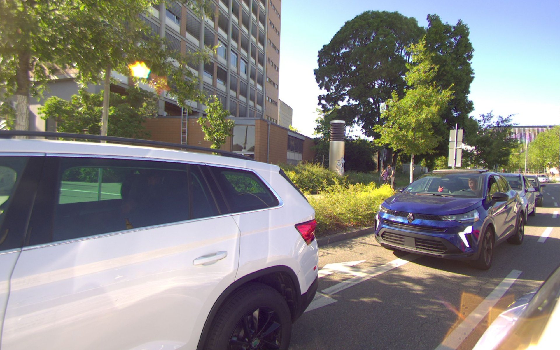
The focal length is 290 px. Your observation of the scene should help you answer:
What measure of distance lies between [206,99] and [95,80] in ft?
5.27

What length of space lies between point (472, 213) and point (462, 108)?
96.4ft

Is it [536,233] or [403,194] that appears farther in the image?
[536,233]

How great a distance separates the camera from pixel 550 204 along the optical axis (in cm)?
1469

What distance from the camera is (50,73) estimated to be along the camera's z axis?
396 cm

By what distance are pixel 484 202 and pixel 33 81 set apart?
717 cm

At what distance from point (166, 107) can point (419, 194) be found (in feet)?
102

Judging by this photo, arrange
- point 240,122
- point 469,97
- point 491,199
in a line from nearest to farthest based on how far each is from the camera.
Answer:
1. point 491,199
2. point 240,122
3. point 469,97

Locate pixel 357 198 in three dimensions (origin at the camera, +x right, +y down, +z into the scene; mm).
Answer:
(2393, 772, 8567)

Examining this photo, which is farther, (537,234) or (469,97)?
(469,97)

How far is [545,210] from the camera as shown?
12.5m

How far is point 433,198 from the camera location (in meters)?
4.90

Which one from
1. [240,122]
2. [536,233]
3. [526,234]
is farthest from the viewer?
[240,122]

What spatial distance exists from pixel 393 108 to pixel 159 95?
8887mm

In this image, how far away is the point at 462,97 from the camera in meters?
27.5

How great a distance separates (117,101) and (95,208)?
888 inches

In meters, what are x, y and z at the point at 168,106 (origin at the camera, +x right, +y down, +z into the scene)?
(-11.76, -6.77, 31.51)

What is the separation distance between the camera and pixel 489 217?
4531mm

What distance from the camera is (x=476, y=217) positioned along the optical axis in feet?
14.2

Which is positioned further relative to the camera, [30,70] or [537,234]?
[537,234]

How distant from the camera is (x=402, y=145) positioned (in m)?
11.5

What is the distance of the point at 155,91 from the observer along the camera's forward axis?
15.7 ft

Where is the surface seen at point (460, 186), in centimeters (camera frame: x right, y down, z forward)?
(455, 35, 716)
